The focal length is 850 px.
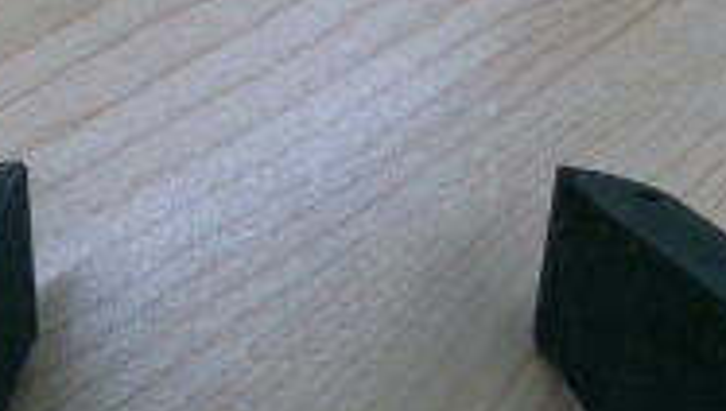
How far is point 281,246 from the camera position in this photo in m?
0.111

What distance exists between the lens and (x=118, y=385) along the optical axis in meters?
0.099

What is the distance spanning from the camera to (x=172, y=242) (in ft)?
0.357

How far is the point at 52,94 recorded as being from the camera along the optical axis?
0.382 feet

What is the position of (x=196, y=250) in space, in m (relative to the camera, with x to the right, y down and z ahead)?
(-0.022, 0.006, 0.109)

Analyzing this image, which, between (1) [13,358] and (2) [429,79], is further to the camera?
(2) [429,79]

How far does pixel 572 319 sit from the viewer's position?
9.2 centimetres

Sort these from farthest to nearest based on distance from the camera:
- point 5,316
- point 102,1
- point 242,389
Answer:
1. point 102,1
2. point 242,389
3. point 5,316

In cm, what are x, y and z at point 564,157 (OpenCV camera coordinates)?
(2.7, -0.7, 12.5)

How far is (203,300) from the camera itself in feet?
0.348

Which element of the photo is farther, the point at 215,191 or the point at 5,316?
the point at 215,191

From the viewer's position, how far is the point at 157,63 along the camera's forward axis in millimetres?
122

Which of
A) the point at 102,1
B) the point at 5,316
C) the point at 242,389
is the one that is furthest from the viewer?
the point at 102,1

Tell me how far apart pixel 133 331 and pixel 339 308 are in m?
0.026

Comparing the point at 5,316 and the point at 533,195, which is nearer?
the point at 5,316

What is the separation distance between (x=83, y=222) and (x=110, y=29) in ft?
0.109

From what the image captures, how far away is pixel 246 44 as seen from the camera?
0.126 metres

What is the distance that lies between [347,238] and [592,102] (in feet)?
0.143

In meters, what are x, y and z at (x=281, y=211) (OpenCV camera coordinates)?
(-0.011, 0.001, 0.114)

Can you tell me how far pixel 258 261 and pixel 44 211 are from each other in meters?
0.030

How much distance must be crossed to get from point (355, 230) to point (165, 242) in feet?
0.083

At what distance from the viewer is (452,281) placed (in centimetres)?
11.3
